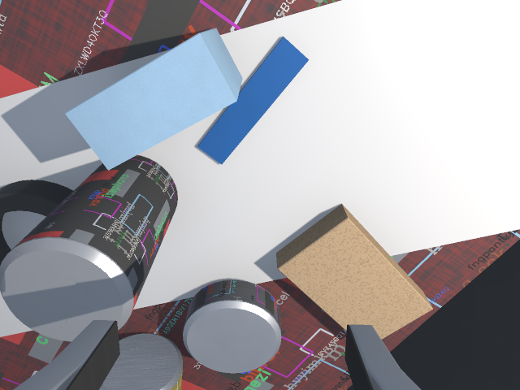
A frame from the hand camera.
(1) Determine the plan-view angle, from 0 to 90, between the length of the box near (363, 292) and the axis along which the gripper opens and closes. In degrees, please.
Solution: 47°
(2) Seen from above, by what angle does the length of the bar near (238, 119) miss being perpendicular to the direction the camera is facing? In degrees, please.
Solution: 51°
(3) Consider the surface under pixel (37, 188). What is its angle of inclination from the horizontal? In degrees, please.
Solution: 90°
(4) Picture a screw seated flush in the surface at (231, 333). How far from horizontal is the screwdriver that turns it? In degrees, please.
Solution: 90°
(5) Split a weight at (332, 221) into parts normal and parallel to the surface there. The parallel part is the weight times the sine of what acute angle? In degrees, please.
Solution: 90°
